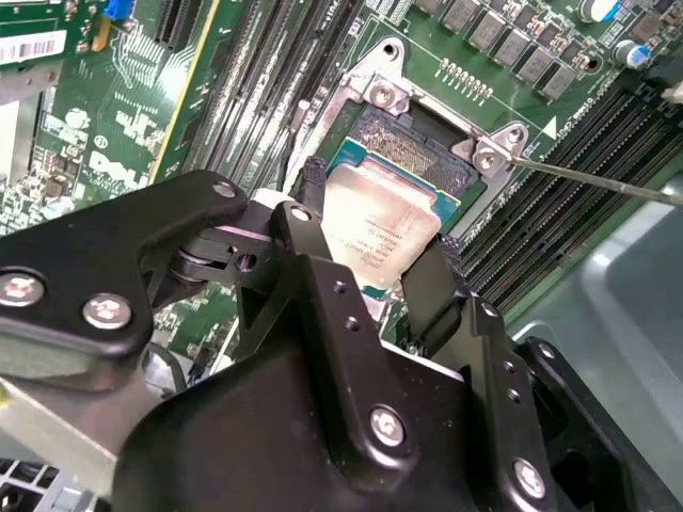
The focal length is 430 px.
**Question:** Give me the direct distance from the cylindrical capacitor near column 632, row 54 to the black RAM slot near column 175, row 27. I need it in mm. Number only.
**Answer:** 148

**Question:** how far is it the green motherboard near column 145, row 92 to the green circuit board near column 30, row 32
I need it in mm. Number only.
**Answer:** 49

